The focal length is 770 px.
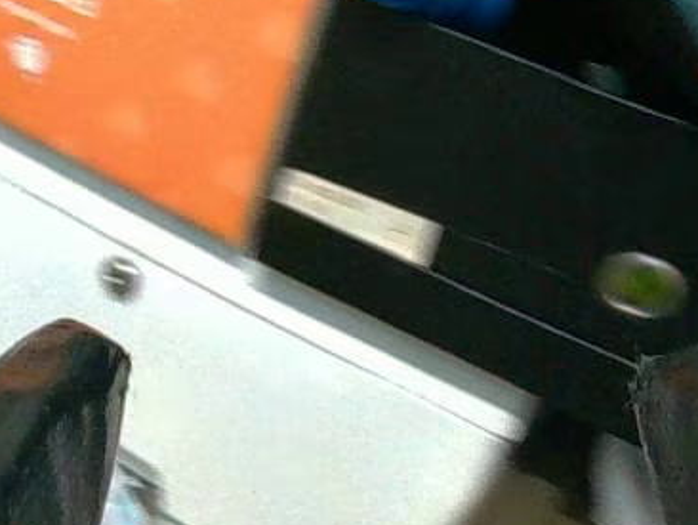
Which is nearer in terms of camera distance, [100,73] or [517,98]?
[517,98]

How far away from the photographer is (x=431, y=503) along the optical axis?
37.4cm

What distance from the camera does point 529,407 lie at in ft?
1.127

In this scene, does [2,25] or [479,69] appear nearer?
[479,69]

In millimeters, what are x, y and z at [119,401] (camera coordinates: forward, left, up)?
(94, 28, -17)

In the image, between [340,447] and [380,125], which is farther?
[340,447]

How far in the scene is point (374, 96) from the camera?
319 millimetres

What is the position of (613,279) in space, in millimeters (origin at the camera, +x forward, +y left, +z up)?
(301, -101, -7)

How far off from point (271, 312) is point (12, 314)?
0.556 ft

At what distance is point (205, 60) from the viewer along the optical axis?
350mm

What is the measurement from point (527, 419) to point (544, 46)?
0.157 m

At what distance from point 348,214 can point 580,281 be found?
0.100 metres

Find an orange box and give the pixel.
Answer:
(90, 52)

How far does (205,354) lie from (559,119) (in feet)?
0.705

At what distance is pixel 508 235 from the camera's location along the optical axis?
0.312 metres

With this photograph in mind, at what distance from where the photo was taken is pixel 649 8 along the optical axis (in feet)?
0.874

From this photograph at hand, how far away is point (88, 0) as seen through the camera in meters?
0.364

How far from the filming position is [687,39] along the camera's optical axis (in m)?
0.260
